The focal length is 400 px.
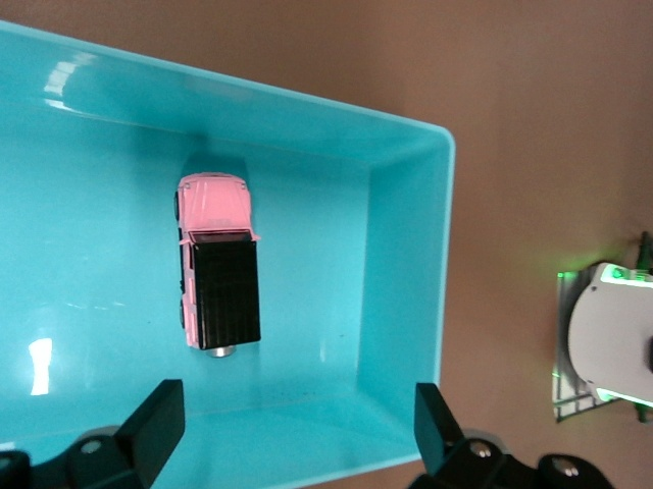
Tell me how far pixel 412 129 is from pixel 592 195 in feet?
1.275

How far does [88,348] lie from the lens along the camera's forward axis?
277mm

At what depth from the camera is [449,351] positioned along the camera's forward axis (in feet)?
1.398

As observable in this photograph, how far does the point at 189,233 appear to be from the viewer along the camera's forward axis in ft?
0.883

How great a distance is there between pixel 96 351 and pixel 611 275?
1.897 feet

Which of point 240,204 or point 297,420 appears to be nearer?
point 240,204

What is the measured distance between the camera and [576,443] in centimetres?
53.7

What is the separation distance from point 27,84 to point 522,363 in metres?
0.538

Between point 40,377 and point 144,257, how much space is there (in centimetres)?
10.4

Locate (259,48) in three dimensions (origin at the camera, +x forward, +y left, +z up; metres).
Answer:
(0.323, 0.057, 0.163)

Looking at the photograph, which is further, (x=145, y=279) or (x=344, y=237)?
(x=344, y=237)

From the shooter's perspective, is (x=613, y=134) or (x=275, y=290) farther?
(x=613, y=134)

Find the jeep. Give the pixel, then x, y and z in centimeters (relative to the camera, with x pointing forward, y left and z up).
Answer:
[216, 276], at (26.8, 7.6, -2.1)

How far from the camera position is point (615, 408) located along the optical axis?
0.576m

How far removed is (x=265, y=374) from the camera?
336 mm

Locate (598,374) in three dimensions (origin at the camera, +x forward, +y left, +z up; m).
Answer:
(0.502, -0.346, -0.165)

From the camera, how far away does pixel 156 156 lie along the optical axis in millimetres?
290

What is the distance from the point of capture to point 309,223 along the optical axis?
1.136ft
